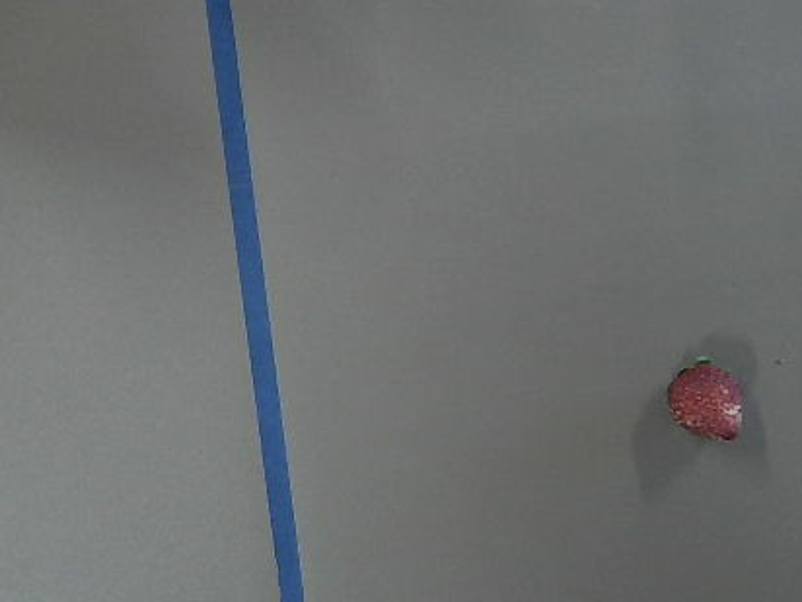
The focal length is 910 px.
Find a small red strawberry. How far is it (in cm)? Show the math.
Location: (705, 396)
Endpoints: (705, 359), (705, 437)
Apparent span = 437 − 359 = 78 px
Real span ≈ 3.3 cm
Distance = focal length × real span ÷ apparent span = 910 × 3.3 ÷ 78 = 38.5 cm
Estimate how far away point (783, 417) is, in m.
0.403
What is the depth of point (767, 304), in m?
0.400
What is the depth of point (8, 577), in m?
0.367
